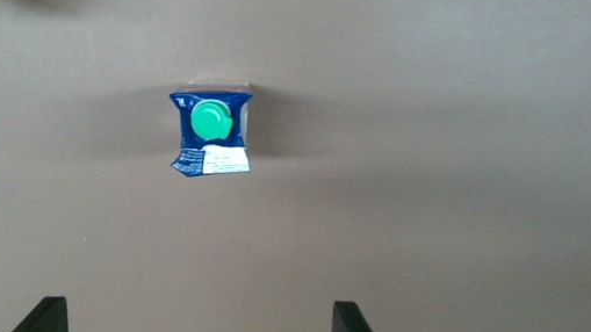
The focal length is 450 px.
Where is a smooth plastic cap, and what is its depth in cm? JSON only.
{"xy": [210, 115], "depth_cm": 37.1}
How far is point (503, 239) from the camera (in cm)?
60.6
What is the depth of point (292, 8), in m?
0.546
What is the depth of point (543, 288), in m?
0.620
